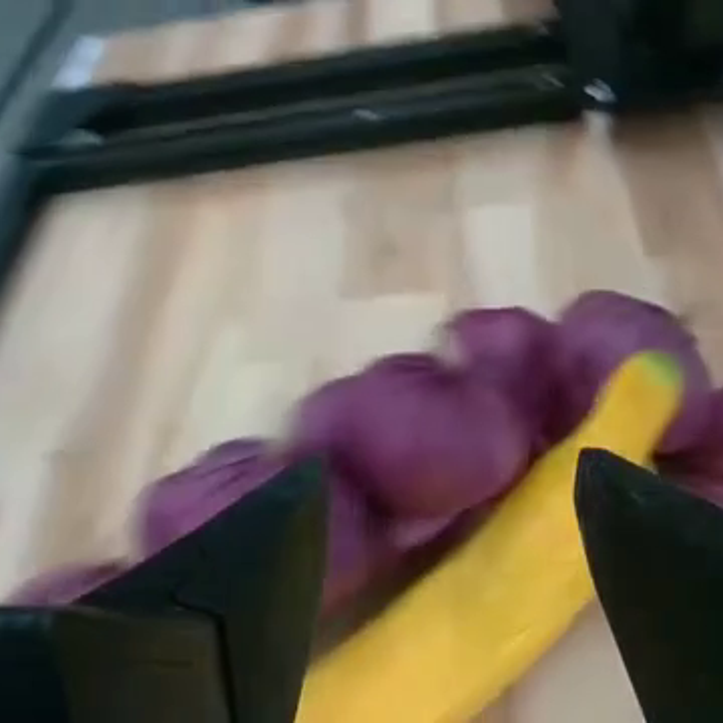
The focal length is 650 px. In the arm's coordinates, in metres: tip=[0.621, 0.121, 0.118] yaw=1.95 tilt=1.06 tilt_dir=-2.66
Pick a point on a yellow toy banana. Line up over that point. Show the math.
Yellow toy banana: pixel (507, 563)
Where the gripper would land: (488, 637)
Error right in the picture ≈ 0.006 m
Error up in the picture ≈ 0.016 m
Picture right, in the arm's axes = (cos(yaw), sin(yaw)) = (cos(1.95), sin(1.95)) = (-0.370, 0.929)
Picture up, in the arm's axes = (-sin(yaw), cos(yaw)) = (-0.929, -0.370)
Move = error right * picture right + error up * picture up = 0.006 * (-0.370, 0.929) + 0.016 * (-0.929, -0.370) = (-0.017, 0.000) m
New position = tip + move = (0.621, 0.121) + (-0.017, 0.000) = (0.604, 0.121) m
Length of the move = sqrt((-0.017)^2 + 0.000^2) = 0.017 m
Already lined up (within 0.02 m)? 0.017 < 0.02, so yes
